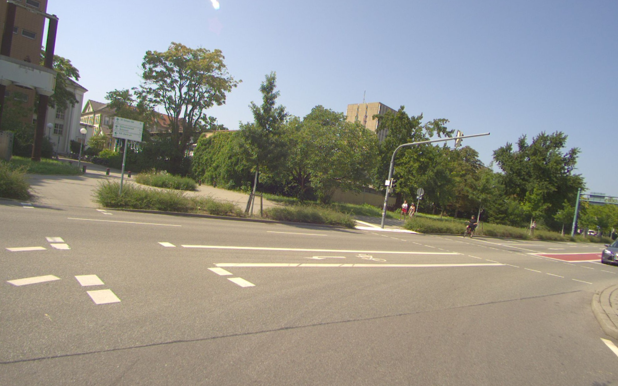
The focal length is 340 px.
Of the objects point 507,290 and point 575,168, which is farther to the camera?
point 575,168

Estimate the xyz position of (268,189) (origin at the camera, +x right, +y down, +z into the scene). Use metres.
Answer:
(-4.36, -0.36, 36.36)

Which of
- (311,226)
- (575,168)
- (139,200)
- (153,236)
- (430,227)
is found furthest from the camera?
(575,168)

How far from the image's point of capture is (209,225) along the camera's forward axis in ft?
39.3

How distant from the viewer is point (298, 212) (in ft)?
58.1

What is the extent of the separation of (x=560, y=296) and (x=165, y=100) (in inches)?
1823

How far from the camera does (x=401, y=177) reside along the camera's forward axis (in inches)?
1655

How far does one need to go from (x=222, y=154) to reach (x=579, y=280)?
101ft

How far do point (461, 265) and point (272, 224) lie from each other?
8191 mm

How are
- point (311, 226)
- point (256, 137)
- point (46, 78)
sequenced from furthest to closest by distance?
point (46, 78) > point (311, 226) > point (256, 137)

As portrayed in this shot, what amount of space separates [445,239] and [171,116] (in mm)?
38492

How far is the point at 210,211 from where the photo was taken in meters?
15.2

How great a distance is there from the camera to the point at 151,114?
1953 inches

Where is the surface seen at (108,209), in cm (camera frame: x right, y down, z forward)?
(-739, 60, 1253)

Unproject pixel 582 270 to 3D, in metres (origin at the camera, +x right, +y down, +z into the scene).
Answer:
(11.19, 3.07, 13.75)

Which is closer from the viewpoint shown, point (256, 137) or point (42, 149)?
point (256, 137)

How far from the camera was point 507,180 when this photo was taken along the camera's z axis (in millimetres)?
64118

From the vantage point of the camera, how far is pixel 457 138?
59.9ft

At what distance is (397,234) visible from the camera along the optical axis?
1984 centimetres

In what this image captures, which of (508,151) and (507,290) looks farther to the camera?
(508,151)

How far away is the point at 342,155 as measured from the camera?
23.5 metres

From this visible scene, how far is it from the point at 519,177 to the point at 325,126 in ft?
176

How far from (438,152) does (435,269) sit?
92.0ft
